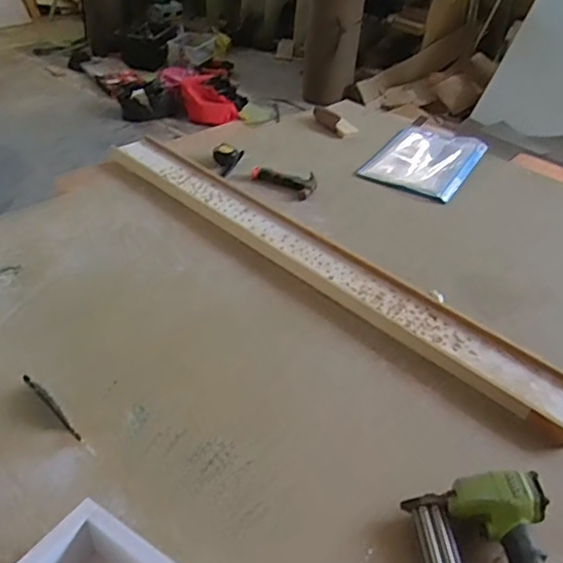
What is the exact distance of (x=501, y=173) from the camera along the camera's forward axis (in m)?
1.507

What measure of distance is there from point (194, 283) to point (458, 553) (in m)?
0.619

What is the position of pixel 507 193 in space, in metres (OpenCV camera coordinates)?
(0.550, -0.214, 1.443)

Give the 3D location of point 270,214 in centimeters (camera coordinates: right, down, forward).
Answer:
(-2.4, -13.9, 123.1)

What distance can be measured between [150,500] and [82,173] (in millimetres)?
841

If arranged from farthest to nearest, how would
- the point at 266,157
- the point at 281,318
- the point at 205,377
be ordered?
the point at 266,157 → the point at 281,318 → the point at 205,377

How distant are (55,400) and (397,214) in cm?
81.3

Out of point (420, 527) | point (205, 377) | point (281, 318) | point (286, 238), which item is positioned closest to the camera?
point (420, 527)

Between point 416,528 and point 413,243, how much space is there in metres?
0.705

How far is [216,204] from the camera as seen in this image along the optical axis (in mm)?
1257

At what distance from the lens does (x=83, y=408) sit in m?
0.833

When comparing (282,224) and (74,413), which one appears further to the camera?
(282,224)

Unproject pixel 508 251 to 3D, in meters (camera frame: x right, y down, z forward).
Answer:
(0.510, -0.067, 1.333)

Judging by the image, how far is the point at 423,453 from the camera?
2.657ft

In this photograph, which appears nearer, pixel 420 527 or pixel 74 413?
pixel 420 527

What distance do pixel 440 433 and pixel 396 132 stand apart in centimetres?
103.3

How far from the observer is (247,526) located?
70.6 centimetres

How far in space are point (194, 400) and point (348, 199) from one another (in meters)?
0.652

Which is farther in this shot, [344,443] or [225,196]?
[225,196]

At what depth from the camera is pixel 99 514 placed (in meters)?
0.637

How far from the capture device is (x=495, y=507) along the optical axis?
27.78 inches

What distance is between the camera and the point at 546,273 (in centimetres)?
127.8

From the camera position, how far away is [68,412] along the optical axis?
82.1cm
